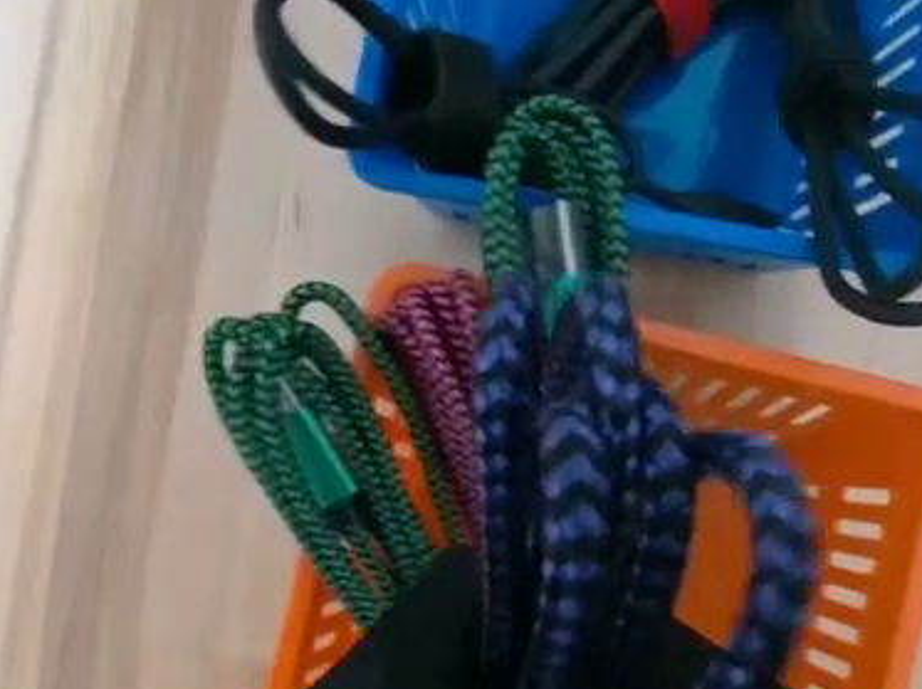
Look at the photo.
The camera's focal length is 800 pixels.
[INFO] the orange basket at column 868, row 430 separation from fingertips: 8.9 cm
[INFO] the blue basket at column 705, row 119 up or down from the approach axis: up
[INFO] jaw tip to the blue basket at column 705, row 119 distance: 15.3 cm
